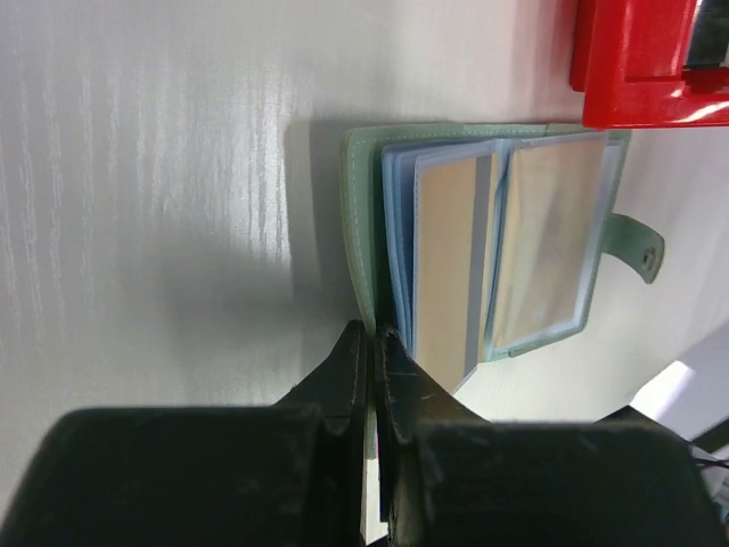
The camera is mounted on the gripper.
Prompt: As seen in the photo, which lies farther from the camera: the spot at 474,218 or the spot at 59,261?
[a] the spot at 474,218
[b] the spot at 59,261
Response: a

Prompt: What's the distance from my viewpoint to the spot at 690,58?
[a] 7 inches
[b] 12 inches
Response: a

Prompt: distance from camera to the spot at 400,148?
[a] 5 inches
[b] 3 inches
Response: a

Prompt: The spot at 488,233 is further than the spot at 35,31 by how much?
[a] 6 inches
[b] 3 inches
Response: b

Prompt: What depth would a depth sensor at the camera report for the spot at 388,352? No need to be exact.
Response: 4 inches

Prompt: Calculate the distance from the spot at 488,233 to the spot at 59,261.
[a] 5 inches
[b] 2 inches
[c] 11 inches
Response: a

